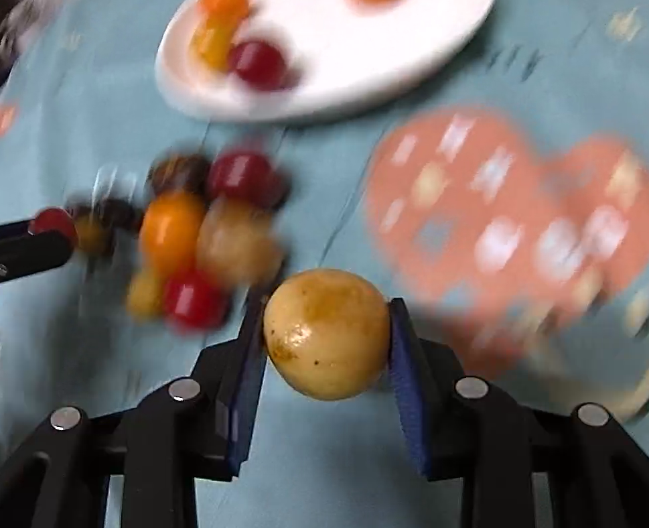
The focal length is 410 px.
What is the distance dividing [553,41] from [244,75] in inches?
7.55

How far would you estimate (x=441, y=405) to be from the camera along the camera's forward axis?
0.074 meters

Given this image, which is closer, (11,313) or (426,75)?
(426,75)

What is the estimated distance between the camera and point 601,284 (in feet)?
0.472

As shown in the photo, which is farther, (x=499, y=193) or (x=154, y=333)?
(x=154, y=333)

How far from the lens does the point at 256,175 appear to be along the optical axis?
0.633 feet

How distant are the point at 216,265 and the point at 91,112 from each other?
25.1 cm

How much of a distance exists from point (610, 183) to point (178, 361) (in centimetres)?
22.3

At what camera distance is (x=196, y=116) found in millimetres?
263

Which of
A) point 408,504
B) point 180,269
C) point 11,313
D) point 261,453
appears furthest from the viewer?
point 11,313

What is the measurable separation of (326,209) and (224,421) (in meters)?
0.143

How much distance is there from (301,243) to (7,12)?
64.95 inches

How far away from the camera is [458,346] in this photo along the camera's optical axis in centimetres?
15.9

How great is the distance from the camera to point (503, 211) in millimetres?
171

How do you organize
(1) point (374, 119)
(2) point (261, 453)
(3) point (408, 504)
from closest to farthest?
(3) point (408, 504) < (2) point (261, 453) < (1) point (374, 119)

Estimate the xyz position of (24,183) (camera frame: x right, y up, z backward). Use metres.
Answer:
(-0.280, 0.064, -0.304)

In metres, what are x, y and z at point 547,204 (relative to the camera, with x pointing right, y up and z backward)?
(0.099, 0.024, -0.163)

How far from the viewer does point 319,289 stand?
108 mm

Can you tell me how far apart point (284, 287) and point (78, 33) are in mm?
537

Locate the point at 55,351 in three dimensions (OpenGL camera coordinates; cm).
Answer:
(-16.7, -6.1, -21.5)

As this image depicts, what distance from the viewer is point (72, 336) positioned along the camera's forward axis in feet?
0.709

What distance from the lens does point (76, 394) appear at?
198 mm

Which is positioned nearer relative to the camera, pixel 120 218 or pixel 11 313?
pixel 120 218
